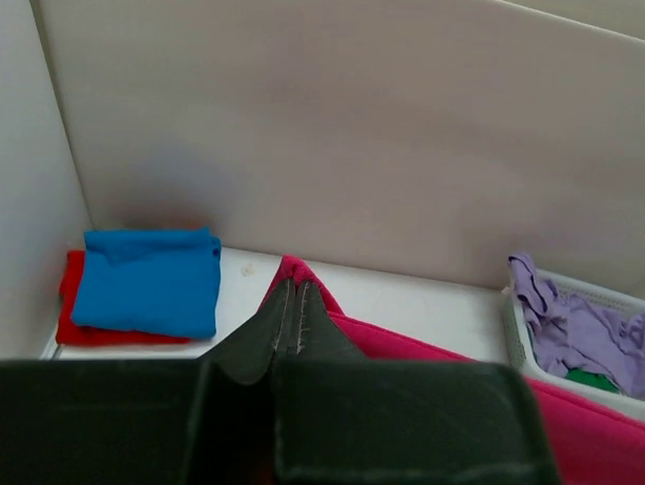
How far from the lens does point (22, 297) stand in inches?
24.10

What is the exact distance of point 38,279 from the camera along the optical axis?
0.647 meters

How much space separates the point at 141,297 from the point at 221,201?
226mm

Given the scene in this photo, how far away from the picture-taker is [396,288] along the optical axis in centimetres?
88.4

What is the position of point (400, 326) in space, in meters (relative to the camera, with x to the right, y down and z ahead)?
(0.155, 0.167, 0.821)

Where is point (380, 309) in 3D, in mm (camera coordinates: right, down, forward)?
(118, 136, 839)

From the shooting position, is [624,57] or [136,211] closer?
[624,57]

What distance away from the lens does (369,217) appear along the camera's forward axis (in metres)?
0.804

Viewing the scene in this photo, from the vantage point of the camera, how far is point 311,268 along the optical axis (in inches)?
34.25

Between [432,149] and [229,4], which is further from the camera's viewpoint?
[432,149]

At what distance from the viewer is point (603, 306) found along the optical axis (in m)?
0.922

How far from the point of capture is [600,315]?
0.906 metres

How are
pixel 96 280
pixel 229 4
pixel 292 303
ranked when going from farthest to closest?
1. pixel 96 280
2. pixel 229 4
3. pixel 292 303

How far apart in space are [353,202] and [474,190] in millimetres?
221

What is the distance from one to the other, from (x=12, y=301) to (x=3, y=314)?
2.2 cm

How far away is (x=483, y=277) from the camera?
93.3 cm

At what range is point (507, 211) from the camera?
0.796 meters

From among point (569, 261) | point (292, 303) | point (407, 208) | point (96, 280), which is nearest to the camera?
point (292, 303)

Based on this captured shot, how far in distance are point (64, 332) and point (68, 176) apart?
0.869ft

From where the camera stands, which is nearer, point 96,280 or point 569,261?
point 96,280

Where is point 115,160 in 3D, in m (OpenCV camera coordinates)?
(-0.361, -0.142, 0.705)

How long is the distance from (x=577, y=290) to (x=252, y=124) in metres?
0.775

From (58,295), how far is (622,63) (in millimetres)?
966
